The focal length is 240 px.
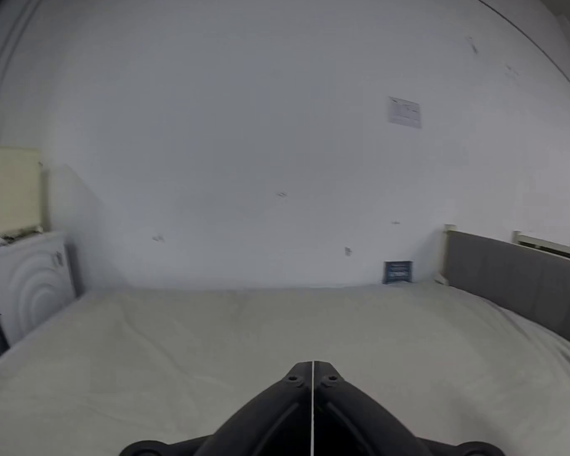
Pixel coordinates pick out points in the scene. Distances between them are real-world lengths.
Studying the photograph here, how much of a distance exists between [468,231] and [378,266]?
0.698 metres

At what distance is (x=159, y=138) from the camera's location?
3.548ft

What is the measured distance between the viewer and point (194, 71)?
1.051 m

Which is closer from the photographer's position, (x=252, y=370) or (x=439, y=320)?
(x=252, y=370)

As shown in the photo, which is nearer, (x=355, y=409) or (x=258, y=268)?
(x=355, y=409)

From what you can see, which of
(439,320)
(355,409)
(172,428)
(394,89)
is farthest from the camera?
(394,89)

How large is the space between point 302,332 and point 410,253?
85.2 cm

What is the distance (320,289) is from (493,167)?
1484 mm

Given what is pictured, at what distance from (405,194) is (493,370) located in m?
0.984

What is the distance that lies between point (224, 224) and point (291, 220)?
0.328m

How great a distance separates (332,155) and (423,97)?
28.55 inches

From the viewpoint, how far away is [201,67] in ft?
3.447

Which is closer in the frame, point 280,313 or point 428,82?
point 280,313

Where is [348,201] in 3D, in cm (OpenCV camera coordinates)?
(32.0, -13.8, 116.9)

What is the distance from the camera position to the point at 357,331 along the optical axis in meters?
0.701

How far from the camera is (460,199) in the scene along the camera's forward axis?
1.205m

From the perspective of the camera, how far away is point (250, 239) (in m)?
1.155

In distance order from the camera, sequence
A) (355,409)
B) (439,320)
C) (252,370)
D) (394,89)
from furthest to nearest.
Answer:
(394,89)
(439,320)
(252,370)
(355,409)

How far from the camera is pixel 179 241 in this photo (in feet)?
3.727

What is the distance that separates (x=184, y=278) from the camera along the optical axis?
115.2 centimetres

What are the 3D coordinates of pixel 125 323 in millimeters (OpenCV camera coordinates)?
(-596, 325, 702)

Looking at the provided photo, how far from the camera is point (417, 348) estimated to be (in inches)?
22.08

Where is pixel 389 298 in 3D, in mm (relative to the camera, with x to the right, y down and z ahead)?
(465, 310, 951)
